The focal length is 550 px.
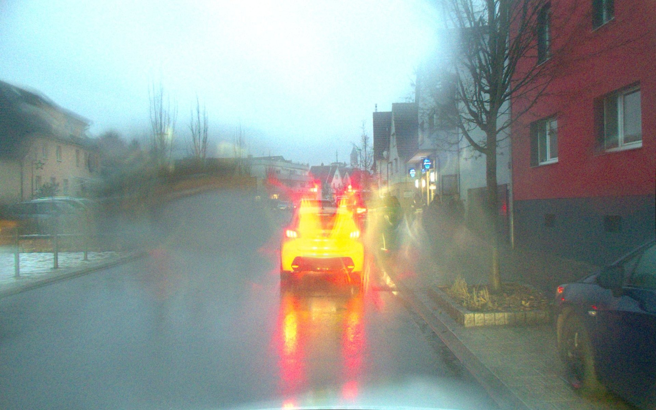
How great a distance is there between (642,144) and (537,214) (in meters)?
4.94

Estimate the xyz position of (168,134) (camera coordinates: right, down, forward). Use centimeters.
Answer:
(-689, -269, 2314)

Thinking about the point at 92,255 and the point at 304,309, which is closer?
the point at 304,309

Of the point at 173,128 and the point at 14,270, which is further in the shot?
the point at 173,128

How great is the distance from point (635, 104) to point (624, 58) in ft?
3.43

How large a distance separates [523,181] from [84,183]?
43.3 meters

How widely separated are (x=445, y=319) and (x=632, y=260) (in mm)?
3755

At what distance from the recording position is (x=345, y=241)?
10.5m

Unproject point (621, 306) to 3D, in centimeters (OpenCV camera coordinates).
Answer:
(196, 68, 375)

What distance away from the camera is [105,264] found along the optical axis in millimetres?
13225

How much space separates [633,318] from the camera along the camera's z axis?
3.56 metres

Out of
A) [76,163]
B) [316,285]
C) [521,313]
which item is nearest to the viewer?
[521,313]

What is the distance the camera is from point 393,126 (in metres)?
53.2

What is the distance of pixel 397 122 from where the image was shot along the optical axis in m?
50.8

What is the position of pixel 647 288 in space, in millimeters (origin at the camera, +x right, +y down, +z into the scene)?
(2027, 532, 3554)

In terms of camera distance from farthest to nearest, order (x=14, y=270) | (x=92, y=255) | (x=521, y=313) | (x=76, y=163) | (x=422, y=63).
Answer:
1. (x=76, y=163)
2. (x=92, y=255)
3. (x=14, y=270)
4. (x=422, y=63)
5. (x=521, y=313)

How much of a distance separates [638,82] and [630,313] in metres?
8.41

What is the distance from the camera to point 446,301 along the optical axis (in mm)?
8260

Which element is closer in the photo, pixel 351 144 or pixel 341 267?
pixel 341 267

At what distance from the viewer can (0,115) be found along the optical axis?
57.6 feet

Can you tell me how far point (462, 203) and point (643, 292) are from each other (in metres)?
15.5

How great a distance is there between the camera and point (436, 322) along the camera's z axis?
23.6 ft

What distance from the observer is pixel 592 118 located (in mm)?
12176
